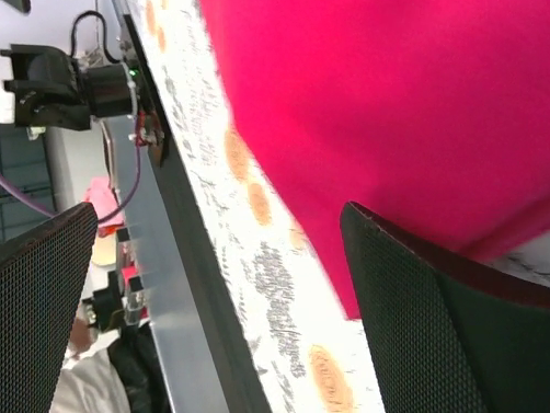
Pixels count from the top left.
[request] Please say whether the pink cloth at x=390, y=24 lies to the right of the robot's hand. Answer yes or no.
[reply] Yes
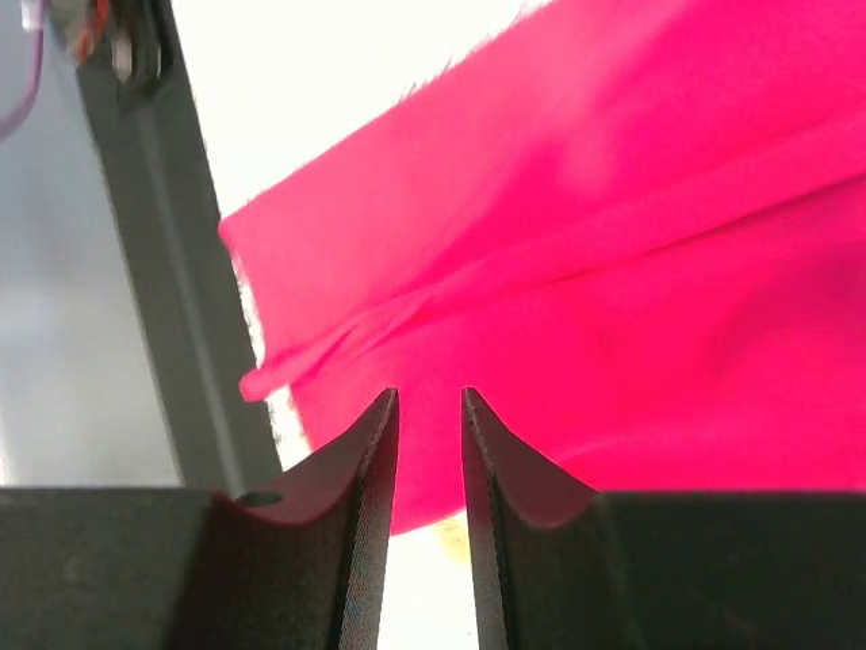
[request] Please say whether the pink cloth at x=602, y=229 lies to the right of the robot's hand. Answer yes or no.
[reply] Yes
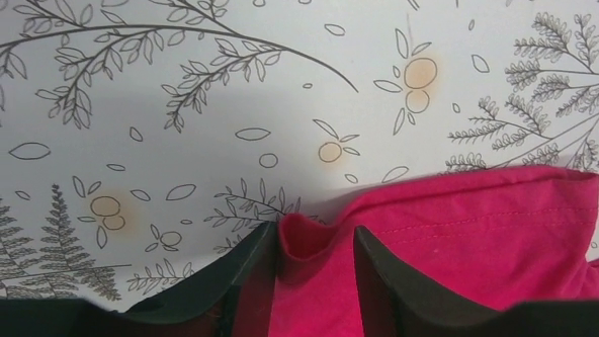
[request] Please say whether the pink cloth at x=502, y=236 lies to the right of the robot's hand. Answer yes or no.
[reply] Yes
